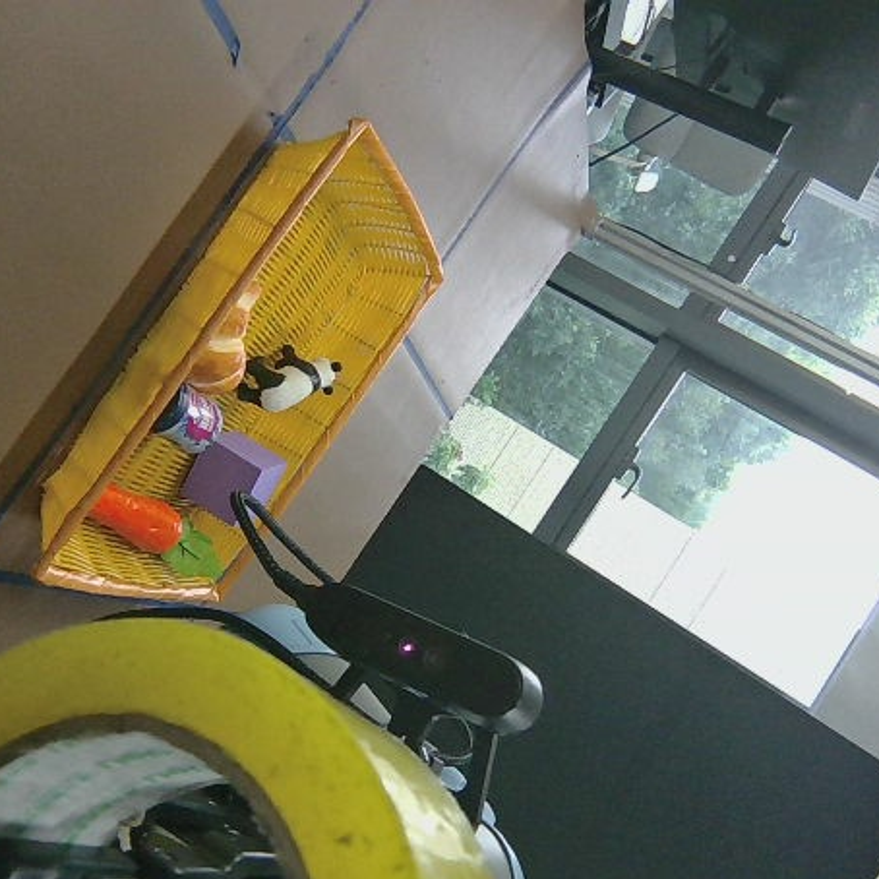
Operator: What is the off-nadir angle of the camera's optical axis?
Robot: 74°.
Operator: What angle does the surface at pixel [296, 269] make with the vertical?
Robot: 89°.
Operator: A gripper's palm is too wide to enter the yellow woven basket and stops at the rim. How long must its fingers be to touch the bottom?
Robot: 59 millimetres.
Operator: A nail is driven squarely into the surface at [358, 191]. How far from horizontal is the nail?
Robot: 25°.
